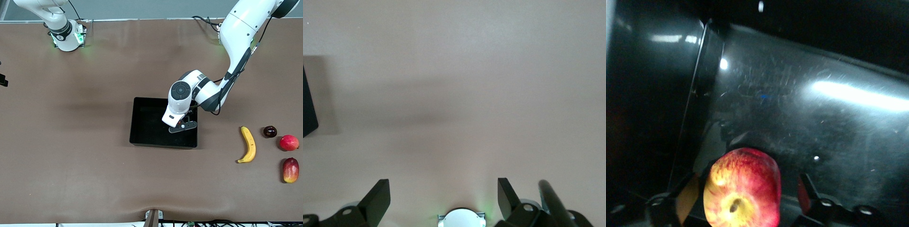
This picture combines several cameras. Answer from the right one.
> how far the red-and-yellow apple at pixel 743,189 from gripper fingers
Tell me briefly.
The red-and-yellow apple at pixel 743,189 lies roughly 4.1 centimetres from the fingertips.
